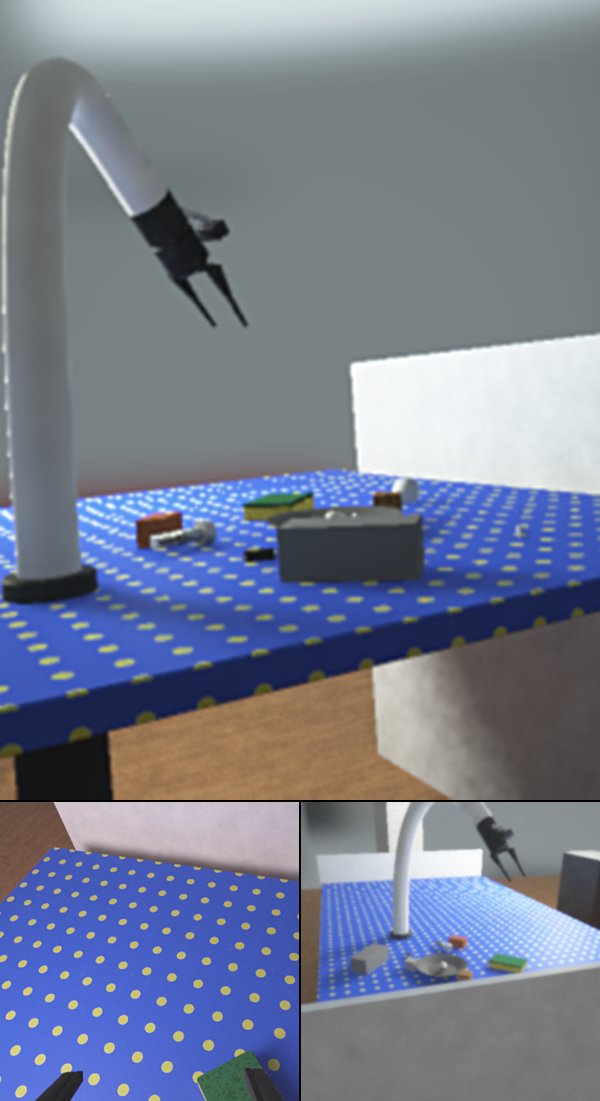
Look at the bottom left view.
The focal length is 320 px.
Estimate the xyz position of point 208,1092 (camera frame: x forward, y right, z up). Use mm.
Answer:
(348, 66, -158)

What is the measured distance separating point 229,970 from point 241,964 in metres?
0.022

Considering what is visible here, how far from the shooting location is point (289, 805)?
0.516 m

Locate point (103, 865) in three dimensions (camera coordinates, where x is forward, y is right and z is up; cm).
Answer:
(67.8, -9.4, 18.0)

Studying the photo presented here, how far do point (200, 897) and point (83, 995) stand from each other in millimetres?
262

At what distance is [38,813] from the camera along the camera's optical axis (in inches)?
89.30

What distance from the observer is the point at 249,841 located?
60.5 cm

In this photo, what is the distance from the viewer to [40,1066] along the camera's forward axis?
1.443 feet

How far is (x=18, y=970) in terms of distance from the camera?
1.801 feet

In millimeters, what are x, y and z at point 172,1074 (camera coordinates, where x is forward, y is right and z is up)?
(393, 29, -154)

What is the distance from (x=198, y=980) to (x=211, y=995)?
0.030 meters

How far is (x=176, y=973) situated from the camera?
1.577 ft

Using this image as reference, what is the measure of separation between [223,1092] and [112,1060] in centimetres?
15.2

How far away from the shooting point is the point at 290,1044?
38.0cm

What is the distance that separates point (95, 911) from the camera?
599 mm

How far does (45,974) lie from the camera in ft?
1.749
